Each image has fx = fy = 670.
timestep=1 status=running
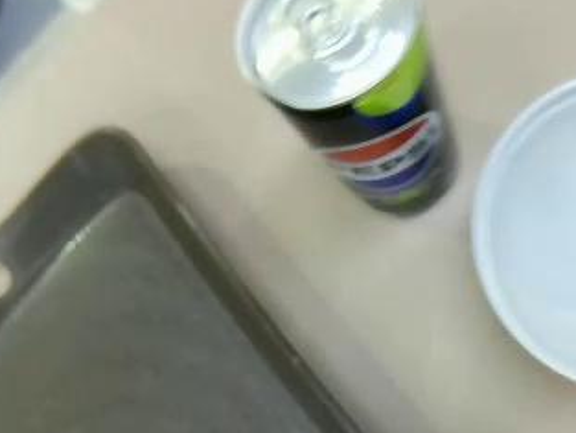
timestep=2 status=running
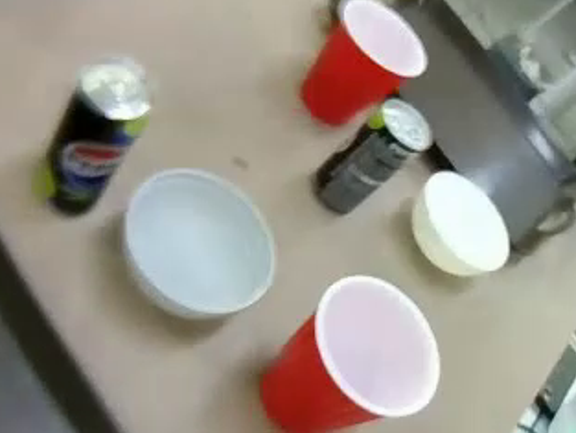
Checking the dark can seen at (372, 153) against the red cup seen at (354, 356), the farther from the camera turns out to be the dark can.
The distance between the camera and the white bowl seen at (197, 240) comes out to 51.3 centimetres.
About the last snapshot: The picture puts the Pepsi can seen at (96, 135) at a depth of 40.1 centimetres.
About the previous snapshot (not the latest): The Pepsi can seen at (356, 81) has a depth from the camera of 17.0 centimetres.
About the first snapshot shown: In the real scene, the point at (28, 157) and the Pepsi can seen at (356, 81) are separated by 24.6 centimetres, point to point.
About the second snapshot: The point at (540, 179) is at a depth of 88.7 centimetres.
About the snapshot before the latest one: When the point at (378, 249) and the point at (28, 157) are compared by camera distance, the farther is the point at (28, 157).
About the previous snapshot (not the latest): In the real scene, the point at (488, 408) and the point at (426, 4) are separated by 18.0 centimetres, point to point.
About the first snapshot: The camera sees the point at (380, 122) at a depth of 18.7 centimetres.
